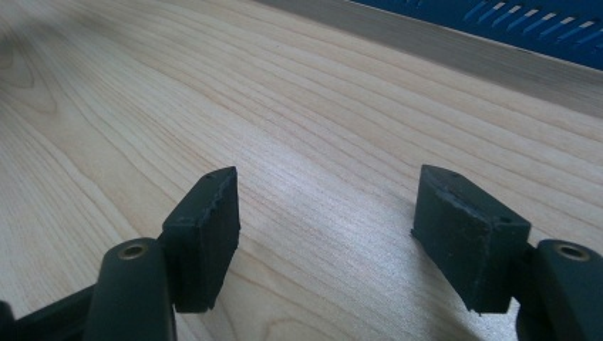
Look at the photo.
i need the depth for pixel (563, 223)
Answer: 0.099 m
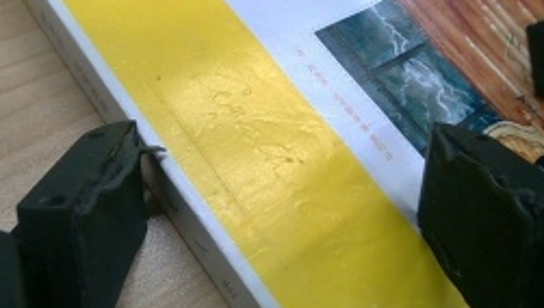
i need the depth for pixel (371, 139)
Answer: 0.116 m
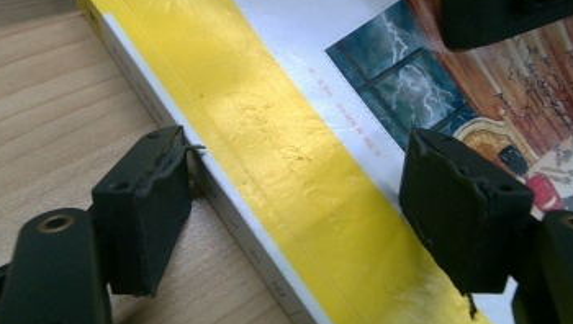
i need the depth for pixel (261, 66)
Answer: 0.118 m
